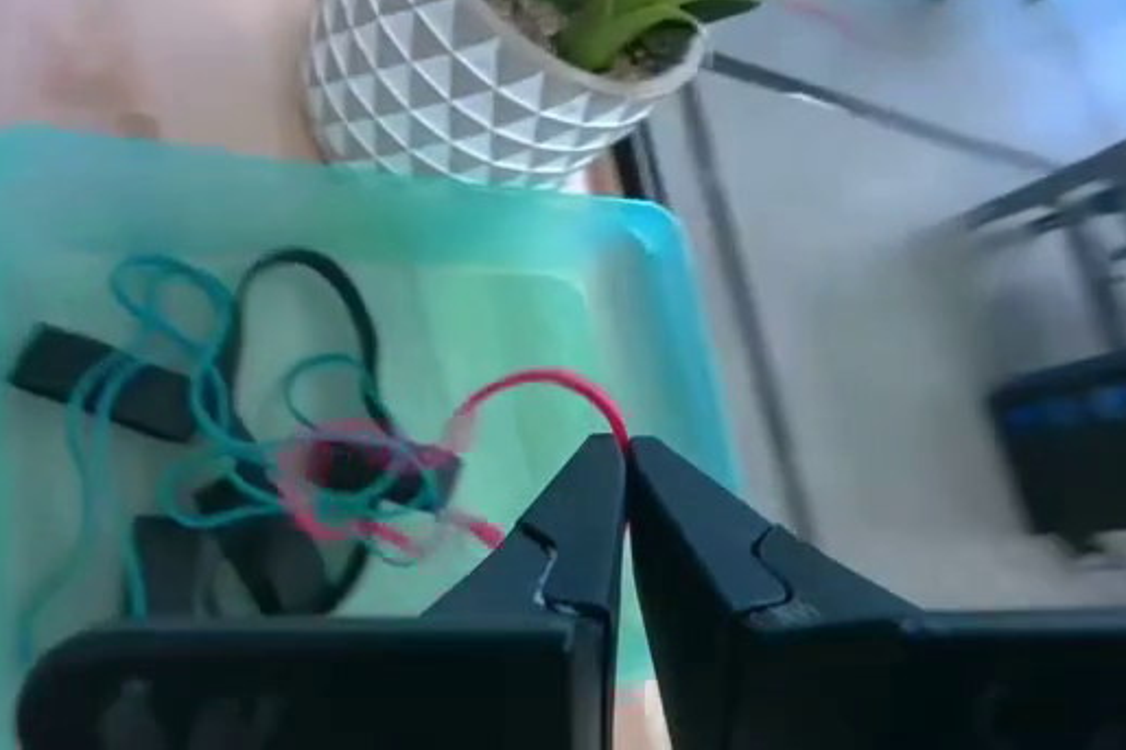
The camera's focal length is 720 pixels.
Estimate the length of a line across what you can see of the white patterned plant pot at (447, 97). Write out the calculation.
True size ≈ 13.5 cm
Opposite edges: (308, 48), (651, 106)
Size in the image = √((651 − 308)² + (106 − 48)²) = 348 px
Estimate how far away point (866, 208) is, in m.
2.297
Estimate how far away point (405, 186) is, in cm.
25.6
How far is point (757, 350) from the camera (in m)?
1.784
